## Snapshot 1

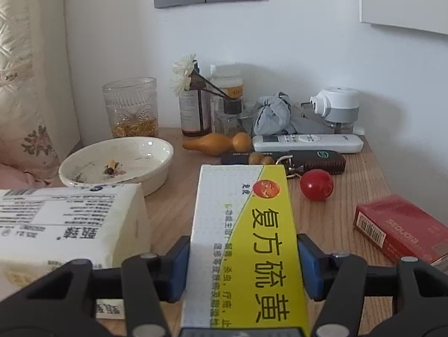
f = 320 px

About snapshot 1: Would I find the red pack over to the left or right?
Right

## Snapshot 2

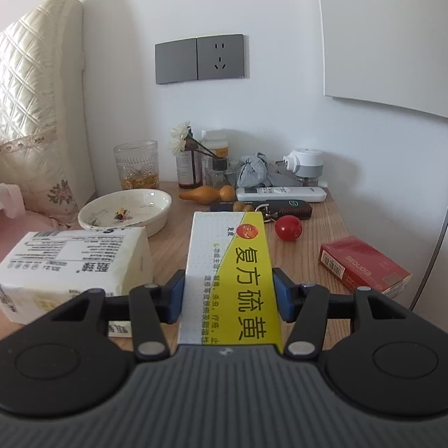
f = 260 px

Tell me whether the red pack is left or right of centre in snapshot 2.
Right

